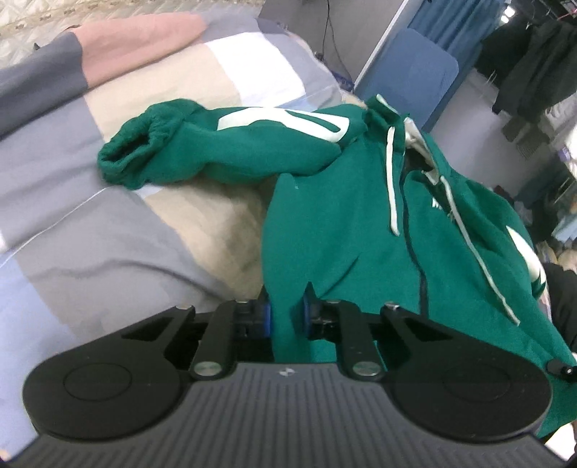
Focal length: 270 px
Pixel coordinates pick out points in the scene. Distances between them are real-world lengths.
1. Based on this photo, what's the distance between the spot at (396, 230) and the spot at (251, 403)?
38.0 centimetres
2. Give a pixel on a patchwork quilt, and its distance along the optical axis in cm.
(108, 234), 21.8 centimetres
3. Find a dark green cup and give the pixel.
No dark green cup in view, so I can't say.
4. In this picture, how far from the camera is the green zip-up hoodie @ (343, 216)?
33.5 centimetres
